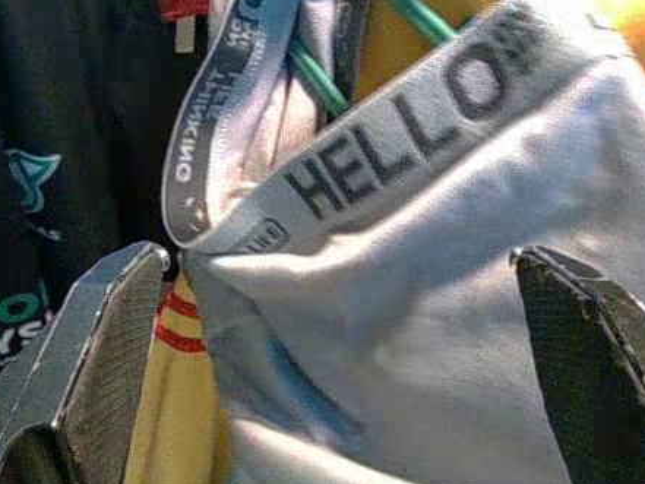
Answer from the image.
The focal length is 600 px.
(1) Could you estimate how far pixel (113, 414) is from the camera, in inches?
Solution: approx. 3.3 inches
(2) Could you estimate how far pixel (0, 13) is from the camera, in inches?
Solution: approx. 9.7 inches
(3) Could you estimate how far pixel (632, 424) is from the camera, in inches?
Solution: approx. 3.1 inches
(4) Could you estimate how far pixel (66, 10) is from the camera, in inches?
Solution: approx. 10.8 inches
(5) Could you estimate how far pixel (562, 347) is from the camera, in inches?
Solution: approx. 3.8 inches
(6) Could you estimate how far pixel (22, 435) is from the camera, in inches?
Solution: approx. 2.6 inches
